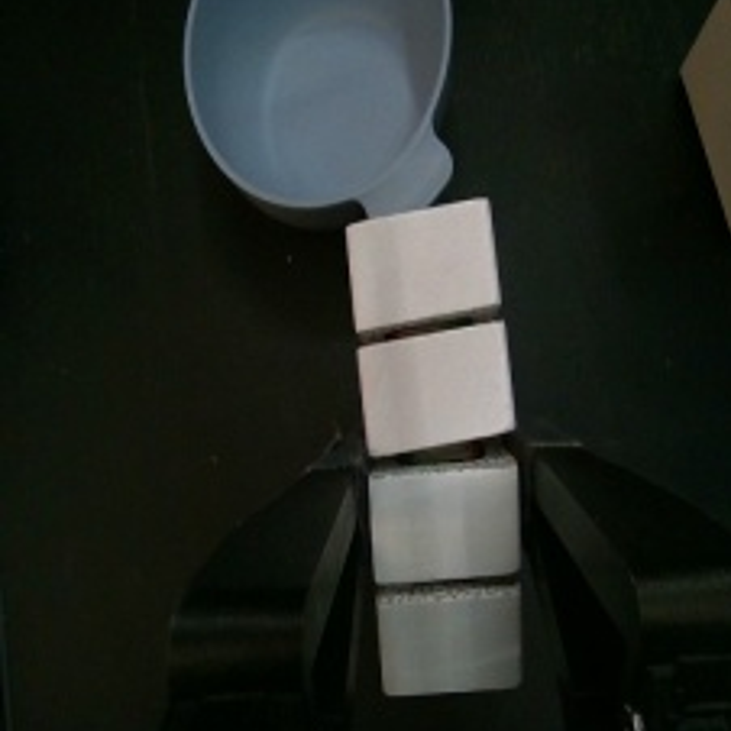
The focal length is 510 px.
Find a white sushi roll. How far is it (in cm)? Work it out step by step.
Location: (431, 373)
Edges: (362, 402), (509, 377)
Span in the image = sqrt((509 - 362)^2 + (402 - 377)^2) = 149 px
Real span ≈ 3.3 cm
Depth = focal length * real span / span in the image = 510 * 3.3 / 149 = 11.3 cm
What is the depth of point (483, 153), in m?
0.258
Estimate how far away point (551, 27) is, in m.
0.265
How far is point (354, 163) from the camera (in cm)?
24.7
